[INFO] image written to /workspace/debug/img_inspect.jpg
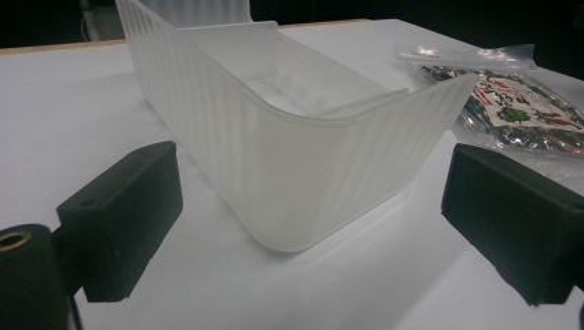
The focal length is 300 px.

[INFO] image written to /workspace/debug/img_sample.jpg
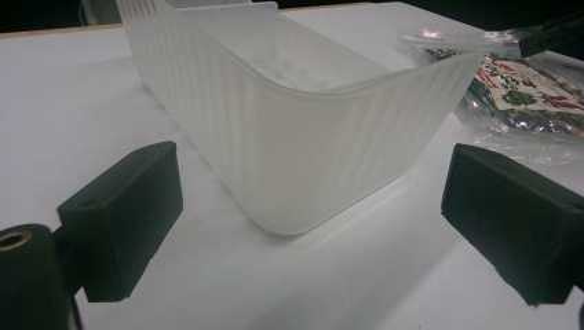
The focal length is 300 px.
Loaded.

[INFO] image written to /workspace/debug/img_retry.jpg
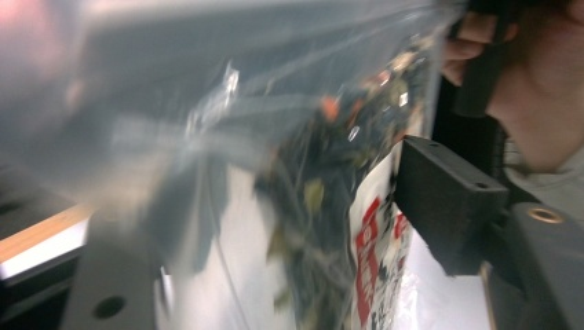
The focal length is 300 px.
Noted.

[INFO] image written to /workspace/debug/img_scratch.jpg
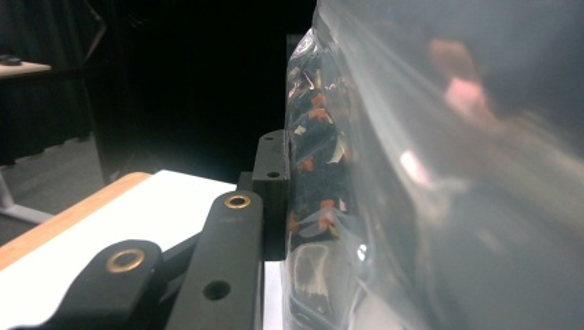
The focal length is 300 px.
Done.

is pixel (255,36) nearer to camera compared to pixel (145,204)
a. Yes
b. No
b. No
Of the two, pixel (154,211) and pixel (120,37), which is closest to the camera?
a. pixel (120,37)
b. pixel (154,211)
b. pixel (154,211)
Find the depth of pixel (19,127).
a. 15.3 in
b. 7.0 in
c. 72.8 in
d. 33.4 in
c. 72.8 in
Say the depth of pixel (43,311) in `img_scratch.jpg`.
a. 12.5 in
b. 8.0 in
a. 12.5 in
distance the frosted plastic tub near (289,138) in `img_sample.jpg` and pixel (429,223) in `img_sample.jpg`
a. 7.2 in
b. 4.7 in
b. 4.7 in
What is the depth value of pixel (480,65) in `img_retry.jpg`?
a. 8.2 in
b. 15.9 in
a. 8.2 in
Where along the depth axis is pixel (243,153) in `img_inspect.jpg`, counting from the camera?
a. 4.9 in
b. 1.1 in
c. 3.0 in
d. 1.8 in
a. 4.9 in
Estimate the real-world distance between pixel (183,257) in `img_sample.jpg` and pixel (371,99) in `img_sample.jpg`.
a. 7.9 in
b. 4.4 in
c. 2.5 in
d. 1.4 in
b. 4.4 in
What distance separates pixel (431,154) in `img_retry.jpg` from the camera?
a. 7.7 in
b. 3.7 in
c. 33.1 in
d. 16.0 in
b. 3.7 in
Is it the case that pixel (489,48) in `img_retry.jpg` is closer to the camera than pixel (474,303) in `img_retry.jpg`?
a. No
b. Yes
b. Yes
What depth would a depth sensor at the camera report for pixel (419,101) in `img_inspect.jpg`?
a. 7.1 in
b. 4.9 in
b. 4.9 in
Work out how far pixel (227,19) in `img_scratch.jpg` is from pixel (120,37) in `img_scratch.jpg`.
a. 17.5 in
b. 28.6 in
a. 17.5 in
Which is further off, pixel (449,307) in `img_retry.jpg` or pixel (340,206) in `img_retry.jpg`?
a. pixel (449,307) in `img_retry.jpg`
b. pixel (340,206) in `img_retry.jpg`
a. pixel (449,307) in `img_retry.jpg`
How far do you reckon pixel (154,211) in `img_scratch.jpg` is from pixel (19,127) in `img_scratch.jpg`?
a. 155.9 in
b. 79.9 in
b. 79.9 in
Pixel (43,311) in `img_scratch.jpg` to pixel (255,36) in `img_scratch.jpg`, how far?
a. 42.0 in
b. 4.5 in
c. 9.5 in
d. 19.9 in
a. 42.0 in
